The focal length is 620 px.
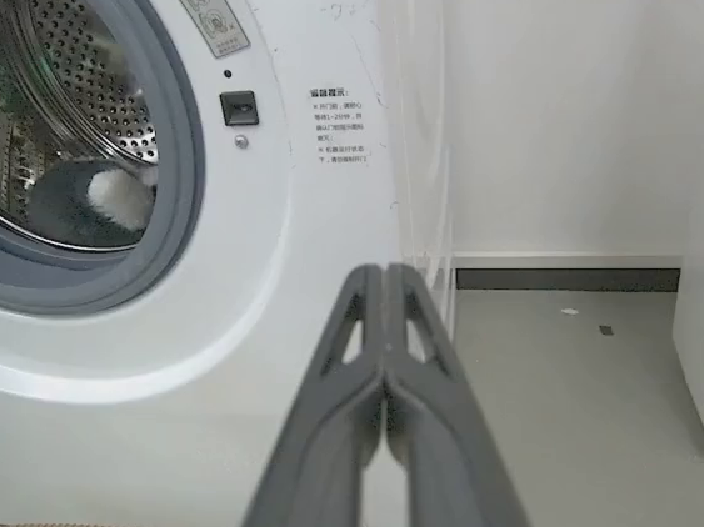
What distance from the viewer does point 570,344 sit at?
889mm

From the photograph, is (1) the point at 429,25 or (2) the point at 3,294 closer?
(2) the point at 3,294

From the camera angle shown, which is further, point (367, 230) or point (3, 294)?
point (3, 294)

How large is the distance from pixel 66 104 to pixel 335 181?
0.416 meters

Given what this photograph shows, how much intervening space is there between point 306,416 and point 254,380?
42.3 centimetres

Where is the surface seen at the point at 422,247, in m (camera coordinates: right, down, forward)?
(0.058, -0.013, 0.509)

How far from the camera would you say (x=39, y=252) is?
1.919ft

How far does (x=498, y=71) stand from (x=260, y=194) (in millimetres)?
525

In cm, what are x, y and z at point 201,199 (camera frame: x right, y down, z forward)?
(-10.7, -4.6, 44.3)

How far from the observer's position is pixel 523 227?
3.104 ft

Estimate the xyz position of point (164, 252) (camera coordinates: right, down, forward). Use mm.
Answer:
(-141, -8, 468)

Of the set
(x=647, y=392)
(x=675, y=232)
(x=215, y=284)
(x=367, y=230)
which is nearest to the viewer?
(x=367, y=230)

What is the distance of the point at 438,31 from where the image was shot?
69.1 centimetres

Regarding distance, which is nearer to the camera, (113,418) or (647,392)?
(113,418)

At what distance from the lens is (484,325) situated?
0.953m

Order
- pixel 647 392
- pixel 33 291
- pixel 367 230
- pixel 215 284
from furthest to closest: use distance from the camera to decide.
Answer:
pixel 647 392, pixel 33 291, pixel 215 284, pixel 367 230

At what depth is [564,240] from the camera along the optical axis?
94.0cm

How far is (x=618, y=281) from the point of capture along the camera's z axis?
3.146 ft

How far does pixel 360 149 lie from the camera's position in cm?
37.1

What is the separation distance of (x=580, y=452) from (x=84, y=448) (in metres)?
0.539

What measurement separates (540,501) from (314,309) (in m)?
0.402

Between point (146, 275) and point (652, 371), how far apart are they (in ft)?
2.187

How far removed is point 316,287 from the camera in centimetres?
43.1
